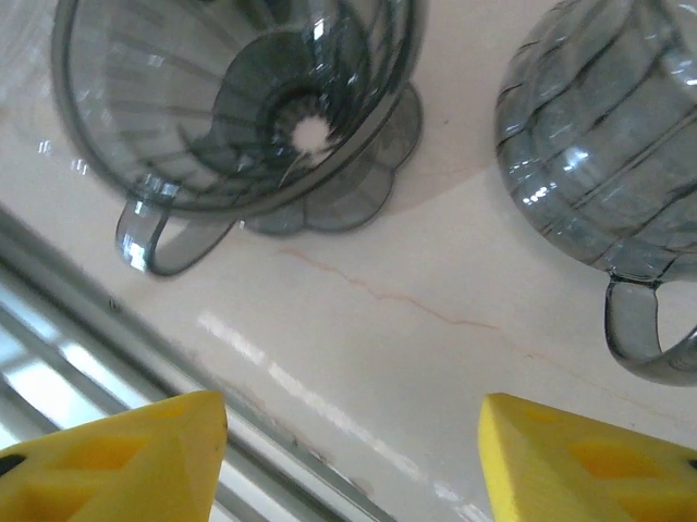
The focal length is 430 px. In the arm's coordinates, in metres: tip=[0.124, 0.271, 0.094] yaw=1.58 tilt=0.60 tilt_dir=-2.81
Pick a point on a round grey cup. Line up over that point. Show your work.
Round grey cup: pixel (595, 143)
Spot straight below the gripper: (394, 364)
Offset right in the image ≈ 0.060 m
Offset up in the image ≈ 0.066 m
Image right, in the arm's axes = (cos(yaw), sin(yaw)) = (cos(1.58), sin(1.58)) = (-0.009, 1.000)
Image up, in the arm's axes = (-sin(yaw), cos(yaw)) = (-1.000, -0.009)
Move = offset right * image right + offset up * image up = 0.060 * (-0.009, 1.000) + 0.066 * (-1.000, -0.009) = (-0.067, 0.059) m
Goal = tip + move = (0.124, 0.271) + (-0.067, 0.059) = (0.057, 0.330) m
Distance to move = sqrt((-0.067)^2 + 0.059^2) = 0.089 m
Lined up to begin with (within 0.02 m)? 0.089 >= 0.02, so no
